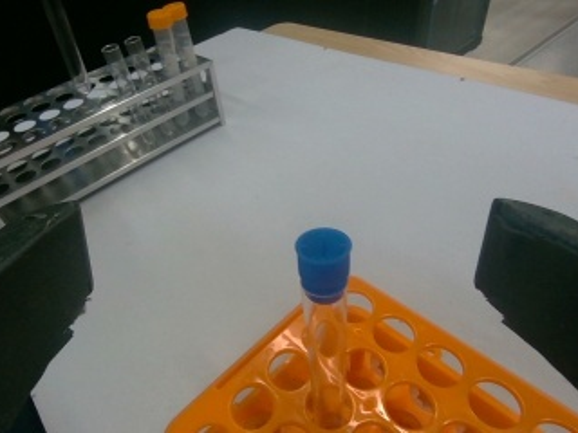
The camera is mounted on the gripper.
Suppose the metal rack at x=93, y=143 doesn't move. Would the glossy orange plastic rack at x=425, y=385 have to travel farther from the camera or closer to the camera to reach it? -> farther
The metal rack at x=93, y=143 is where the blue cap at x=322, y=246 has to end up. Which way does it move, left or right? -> left
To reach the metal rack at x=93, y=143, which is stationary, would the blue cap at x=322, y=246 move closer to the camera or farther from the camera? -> farther
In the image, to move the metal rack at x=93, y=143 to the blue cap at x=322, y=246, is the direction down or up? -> down
